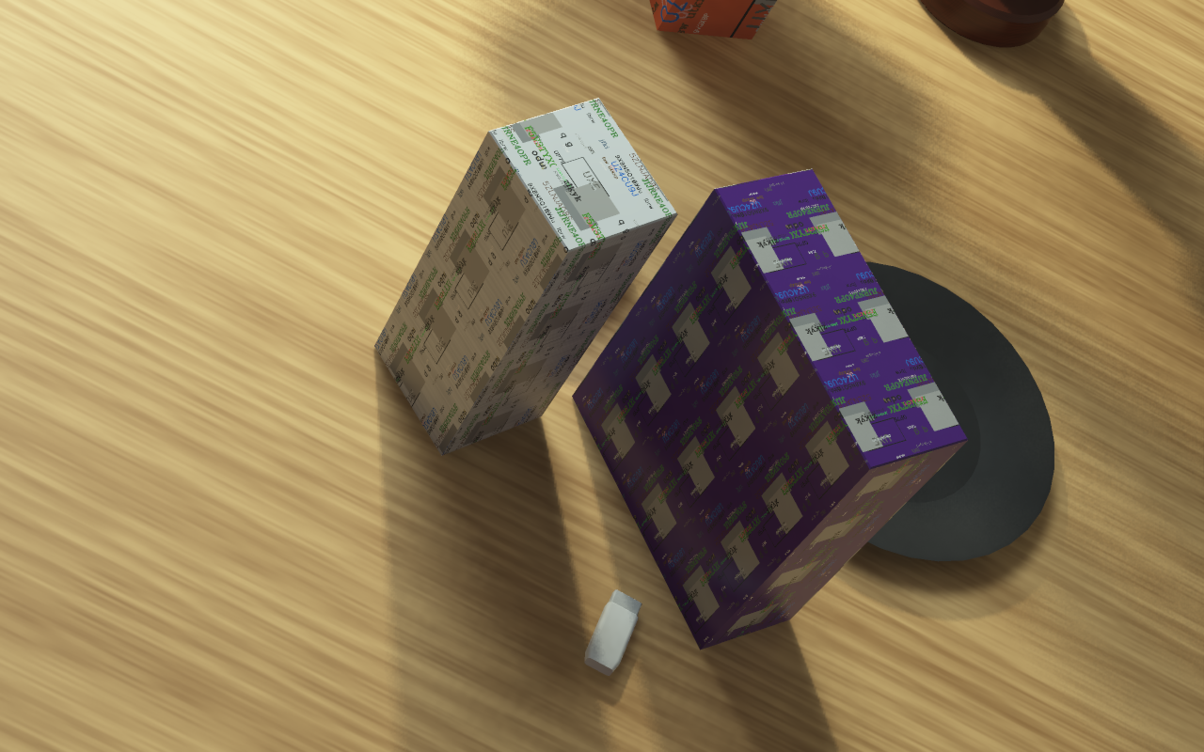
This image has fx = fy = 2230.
<question>Please tell me the depth of the box at (522, 273) as seen from the camera. [cm]</question>
<answer>112</answer>
<question>What's the depth of the plug at (612, 633) in this frame? [cm]</question>
<answer>121</answer>
<question>Checking: how far is the surface at (1021, 380) from my camera right now? [cm]</question>
<answer>141</answer>
<question>Distance of the plug at (612, 633) relative to the box at (522, 273)? [cm]</question>
<answer>22</answer>
<question>Report the depth value at the surface at (683, 28). [cm]</question>
<answer>148</answer>
